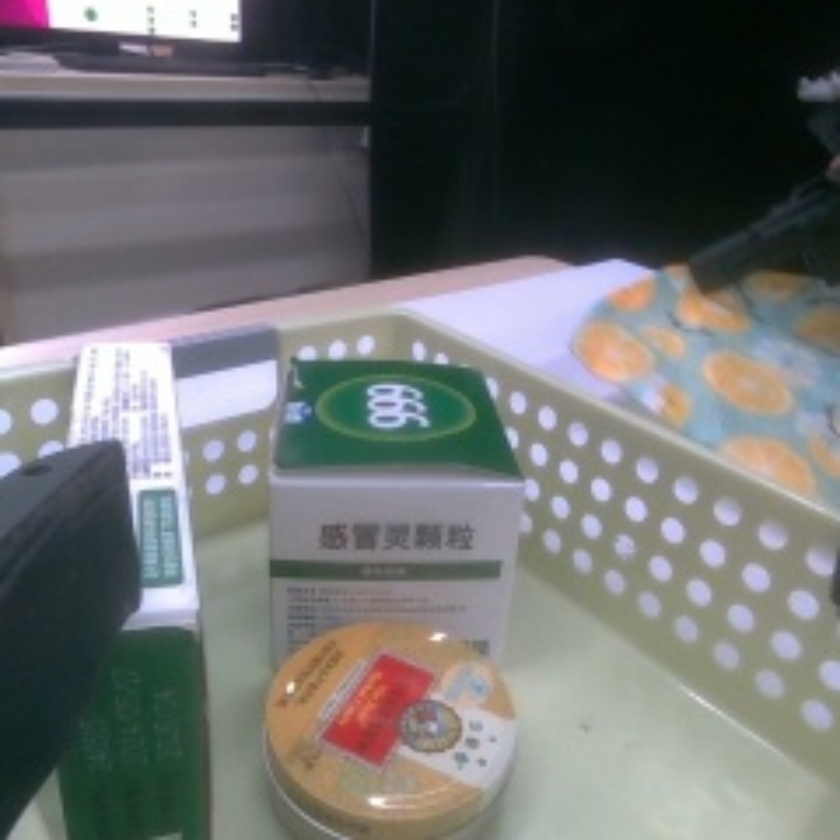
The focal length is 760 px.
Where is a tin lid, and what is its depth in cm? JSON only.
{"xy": [390, 719], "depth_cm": 20.9}
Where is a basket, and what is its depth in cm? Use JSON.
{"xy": [722, 722], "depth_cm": 24.8}
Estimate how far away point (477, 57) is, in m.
1.467
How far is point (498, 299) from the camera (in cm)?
64.1
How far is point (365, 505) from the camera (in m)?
0.223
